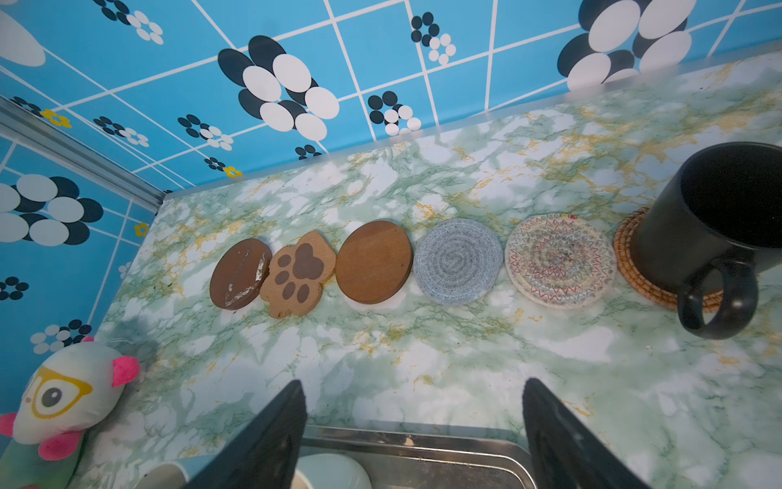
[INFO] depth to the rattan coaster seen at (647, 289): 26.2 centimetres
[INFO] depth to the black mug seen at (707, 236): 18.9 centimetres
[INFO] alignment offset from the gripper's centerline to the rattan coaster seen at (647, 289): right 22.9 centimetres and down 7.0 centimetres
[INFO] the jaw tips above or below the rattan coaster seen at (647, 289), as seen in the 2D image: below
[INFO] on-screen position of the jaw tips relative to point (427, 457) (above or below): above
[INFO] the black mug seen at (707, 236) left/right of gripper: right
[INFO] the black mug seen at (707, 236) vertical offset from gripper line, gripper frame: up 0.5 centimetres
